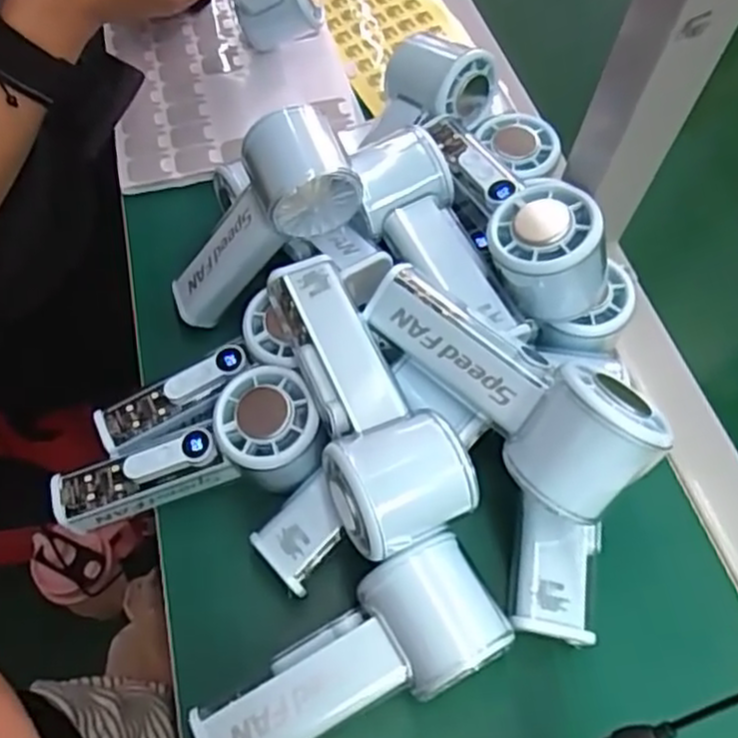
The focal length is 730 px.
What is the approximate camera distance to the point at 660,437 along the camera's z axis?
0.347m

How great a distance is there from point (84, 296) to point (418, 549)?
0.401 meters

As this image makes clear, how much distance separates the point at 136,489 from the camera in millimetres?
394

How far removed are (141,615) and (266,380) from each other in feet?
2.680

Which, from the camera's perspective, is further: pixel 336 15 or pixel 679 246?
pixel 679 246

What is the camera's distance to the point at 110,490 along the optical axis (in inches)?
15.57

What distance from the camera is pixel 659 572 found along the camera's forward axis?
1.444 ft

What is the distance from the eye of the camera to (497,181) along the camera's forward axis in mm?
422

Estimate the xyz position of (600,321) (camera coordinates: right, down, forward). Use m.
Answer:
(0.130, -0.029, 0.431)

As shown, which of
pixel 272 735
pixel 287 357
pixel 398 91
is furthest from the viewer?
pixel 398 91

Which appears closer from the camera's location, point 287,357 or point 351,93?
point 287,357

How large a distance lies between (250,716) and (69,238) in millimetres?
389

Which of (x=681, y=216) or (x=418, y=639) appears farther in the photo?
(x=681, y=216)

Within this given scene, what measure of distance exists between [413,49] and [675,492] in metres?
0.318

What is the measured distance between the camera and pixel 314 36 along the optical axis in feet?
1.980

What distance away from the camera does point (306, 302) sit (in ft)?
1.267

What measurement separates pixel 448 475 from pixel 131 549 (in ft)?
2.690

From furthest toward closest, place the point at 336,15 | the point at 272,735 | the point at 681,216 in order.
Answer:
the point at 681,216 > the point at 336,15 > the point at 272,735

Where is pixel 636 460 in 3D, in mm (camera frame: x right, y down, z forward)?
(122, 41, 358)

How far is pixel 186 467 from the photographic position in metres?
0.393

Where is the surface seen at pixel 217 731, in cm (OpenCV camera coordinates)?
(-7.1, 16.5, 34.9)

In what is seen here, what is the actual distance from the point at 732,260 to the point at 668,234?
0.097 metres

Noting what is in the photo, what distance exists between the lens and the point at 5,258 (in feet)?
1.876
